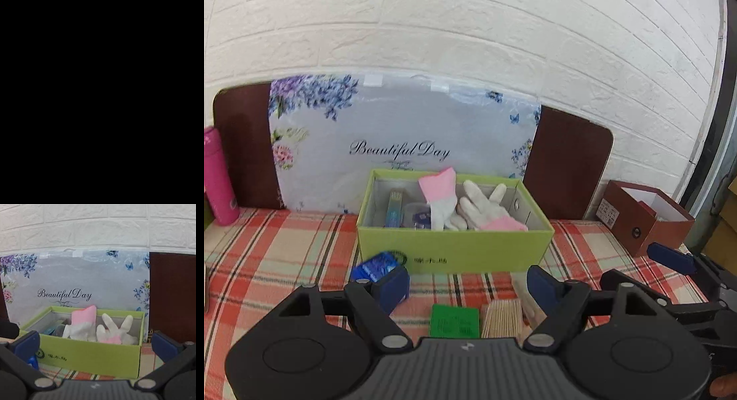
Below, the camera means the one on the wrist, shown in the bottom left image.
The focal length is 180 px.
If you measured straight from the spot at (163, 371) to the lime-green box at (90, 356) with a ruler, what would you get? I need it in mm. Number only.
293
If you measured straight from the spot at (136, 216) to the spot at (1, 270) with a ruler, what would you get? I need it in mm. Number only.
470
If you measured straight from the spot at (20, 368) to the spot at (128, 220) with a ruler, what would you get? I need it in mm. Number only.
435
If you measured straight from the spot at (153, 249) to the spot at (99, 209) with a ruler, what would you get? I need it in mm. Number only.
179
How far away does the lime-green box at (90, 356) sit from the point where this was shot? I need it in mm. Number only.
344
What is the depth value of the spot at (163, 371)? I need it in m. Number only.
0.067
